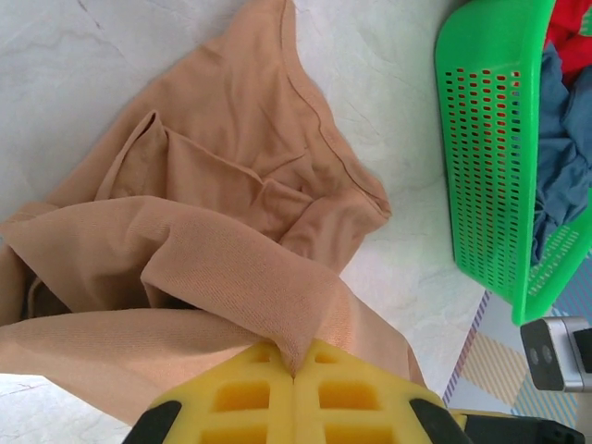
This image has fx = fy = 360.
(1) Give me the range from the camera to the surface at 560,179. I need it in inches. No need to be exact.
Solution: 16 in.
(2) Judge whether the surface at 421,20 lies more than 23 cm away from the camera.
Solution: yes
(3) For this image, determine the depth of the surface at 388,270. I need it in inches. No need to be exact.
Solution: Looks like 15 in.
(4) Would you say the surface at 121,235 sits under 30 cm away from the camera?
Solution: yes
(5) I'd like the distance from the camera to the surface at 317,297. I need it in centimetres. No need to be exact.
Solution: The camera is 9 cm from the surface at 317,297.
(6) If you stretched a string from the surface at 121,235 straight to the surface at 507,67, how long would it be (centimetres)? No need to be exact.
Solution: 27 cm
